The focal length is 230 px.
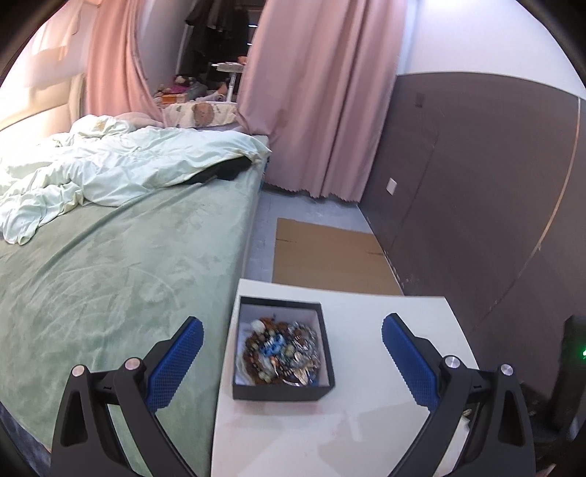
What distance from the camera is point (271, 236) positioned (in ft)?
4.271

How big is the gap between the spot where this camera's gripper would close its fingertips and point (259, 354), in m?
0.161

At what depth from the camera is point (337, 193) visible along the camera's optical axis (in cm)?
177.2

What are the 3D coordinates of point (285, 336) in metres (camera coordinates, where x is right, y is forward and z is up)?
(-0.010, 0.272, -0.107)

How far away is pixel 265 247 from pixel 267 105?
0.978 metres

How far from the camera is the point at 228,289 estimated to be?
371 mm

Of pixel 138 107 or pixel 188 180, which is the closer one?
pixel 188 180

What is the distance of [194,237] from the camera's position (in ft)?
1.453

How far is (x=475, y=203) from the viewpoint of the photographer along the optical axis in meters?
0.663

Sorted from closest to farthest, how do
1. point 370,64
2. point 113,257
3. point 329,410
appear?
point 329,410
point 113,257
point 370,64

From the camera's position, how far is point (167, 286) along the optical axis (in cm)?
32.6

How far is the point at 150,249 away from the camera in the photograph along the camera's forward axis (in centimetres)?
38.1

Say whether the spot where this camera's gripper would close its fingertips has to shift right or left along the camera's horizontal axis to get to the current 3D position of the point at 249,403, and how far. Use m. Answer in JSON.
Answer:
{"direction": "left", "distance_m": 0.051}

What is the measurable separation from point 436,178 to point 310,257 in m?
0.794

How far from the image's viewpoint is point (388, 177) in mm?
1400

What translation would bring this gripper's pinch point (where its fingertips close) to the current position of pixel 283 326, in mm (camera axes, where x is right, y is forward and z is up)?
(-12, 159, -65)

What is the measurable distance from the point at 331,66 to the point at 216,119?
93.2 centimetres

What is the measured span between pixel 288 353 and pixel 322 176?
1559mm

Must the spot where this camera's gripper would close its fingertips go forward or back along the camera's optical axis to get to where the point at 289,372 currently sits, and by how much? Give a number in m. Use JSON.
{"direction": "forward", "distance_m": 0.102}

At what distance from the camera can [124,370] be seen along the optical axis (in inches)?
2.18

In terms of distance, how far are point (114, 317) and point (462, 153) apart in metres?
1.247

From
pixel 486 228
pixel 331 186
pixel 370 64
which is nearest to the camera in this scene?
pixel 486 228

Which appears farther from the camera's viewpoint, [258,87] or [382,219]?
[382,219]

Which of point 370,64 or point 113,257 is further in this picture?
point 370,64

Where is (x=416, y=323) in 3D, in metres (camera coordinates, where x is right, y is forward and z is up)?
(0.233, 0.363, -0.136)

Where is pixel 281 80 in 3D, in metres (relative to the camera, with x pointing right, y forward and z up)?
(-0.078, 1.196, 1.150)

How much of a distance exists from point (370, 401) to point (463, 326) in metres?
0.699
